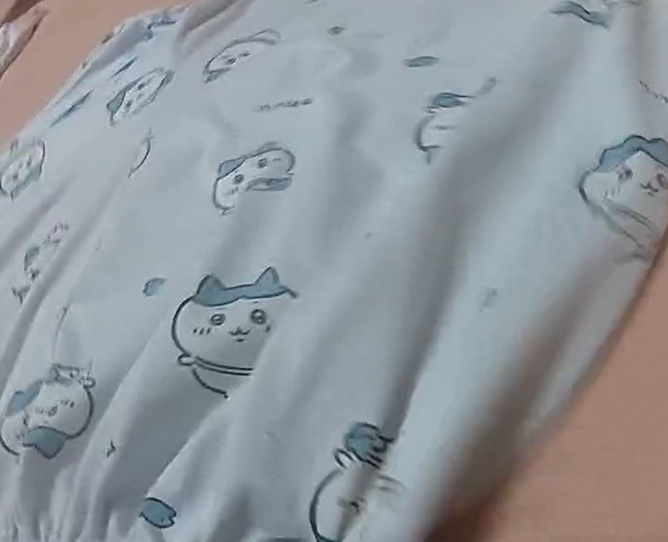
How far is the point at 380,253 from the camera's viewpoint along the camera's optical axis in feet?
0.42

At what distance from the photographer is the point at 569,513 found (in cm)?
8.6

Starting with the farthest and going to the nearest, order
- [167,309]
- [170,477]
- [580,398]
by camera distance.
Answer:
[167,309]
[170,477]
[580,398]

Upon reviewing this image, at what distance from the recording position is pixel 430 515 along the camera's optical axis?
0.09 metres

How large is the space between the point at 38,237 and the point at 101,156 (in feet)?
0.14

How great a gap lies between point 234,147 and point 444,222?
0.285 ft

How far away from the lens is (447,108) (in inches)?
5.90

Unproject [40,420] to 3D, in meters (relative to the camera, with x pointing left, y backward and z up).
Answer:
(0.089, -0.153, -0.041)

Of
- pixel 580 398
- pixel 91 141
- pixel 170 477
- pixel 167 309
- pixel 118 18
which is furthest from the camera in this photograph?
pixel 118 18

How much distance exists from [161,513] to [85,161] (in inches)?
7.16

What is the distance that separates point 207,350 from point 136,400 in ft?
0.08

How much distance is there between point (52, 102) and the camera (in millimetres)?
338

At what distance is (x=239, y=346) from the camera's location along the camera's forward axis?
13.6 cm

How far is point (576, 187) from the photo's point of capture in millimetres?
119

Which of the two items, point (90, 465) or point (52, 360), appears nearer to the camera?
point (90, 465)

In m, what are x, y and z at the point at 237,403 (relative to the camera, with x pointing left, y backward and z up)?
(0.022, -0.125, -0.029)

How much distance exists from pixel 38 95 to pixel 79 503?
350 mm

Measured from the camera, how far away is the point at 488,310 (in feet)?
0.37

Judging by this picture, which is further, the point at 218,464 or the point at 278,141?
the point at 278,141

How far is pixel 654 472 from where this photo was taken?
0.273ft

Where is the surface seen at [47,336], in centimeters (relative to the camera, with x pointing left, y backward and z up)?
(9.7, -17.7, -1.8)

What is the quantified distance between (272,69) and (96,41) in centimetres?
24.7

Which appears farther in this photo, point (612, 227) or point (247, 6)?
point (247, 6)
